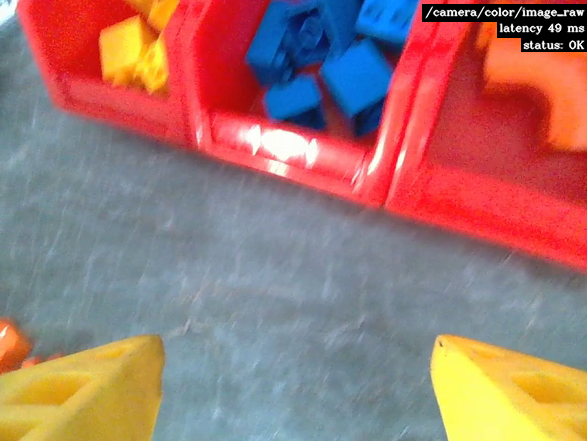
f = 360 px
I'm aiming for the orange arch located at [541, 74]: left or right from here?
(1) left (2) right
2

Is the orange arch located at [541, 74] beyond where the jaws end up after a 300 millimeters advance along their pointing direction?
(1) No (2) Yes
1

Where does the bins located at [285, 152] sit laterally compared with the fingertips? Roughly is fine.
7 millimeters left

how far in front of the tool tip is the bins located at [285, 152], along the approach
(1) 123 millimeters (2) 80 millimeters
1

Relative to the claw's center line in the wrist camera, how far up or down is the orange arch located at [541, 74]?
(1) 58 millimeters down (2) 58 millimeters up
2

